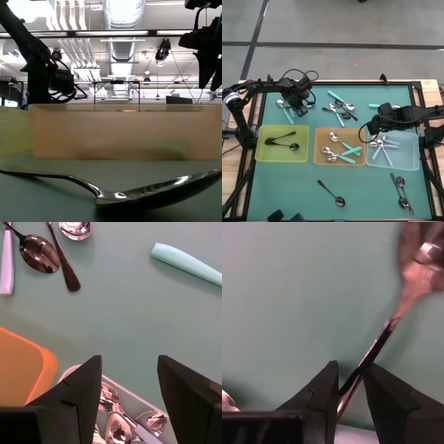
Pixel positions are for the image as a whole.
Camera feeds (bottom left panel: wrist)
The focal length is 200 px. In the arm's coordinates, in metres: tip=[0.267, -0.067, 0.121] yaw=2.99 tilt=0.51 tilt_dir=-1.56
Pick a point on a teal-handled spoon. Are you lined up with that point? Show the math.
Teal-handled spoon: at (215, 276)
Spot straight below the gripper: (136, 364)
Error right in the picture ≈ 0.098 m
Error up in the picture ≈ 0.107 m
Picture right, in the arm's axes = (cos(yaw), sin(yaw)) = (cos(2.99), sin(2.99)) = (-0.989, 0.151)
Picture up, in the arm's axes = (-sin(yaw), cos(yaw)) = (-0.151, -0.989)
Move = error right × picture right + error up × picture up = 0.098 × (-0.989, 0.151) + 0.107 × (-0.151, -0.989) = (-0.113, -0.091) m
Target = tip + move = (0.267, -0.067) + (-0.113, -0.091) = (0.154, -0.158) m
Length of the move = √((-0.113)² + (-0.091)²) = 0.145 m
Lined up (within 0.02 m)? 0.145 ≥ 0.02, so no
